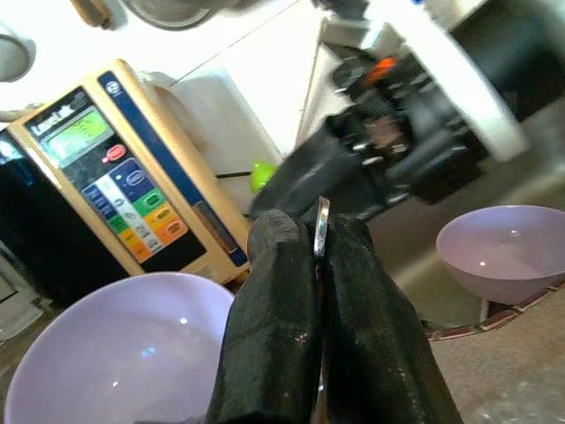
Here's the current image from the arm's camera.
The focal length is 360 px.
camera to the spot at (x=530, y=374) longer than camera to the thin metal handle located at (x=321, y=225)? Yes
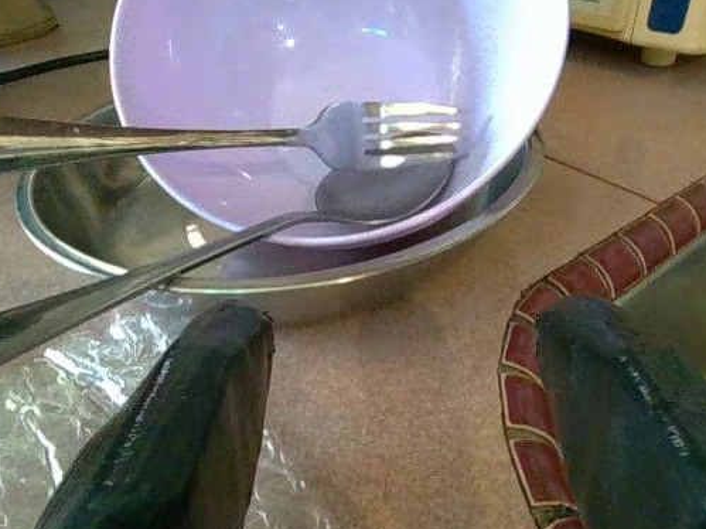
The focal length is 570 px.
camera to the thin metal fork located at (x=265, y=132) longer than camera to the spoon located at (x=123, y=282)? Yes
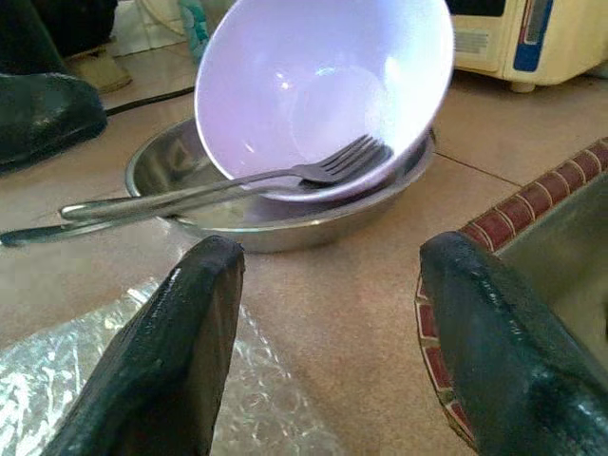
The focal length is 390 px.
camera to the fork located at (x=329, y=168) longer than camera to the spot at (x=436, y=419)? Yes
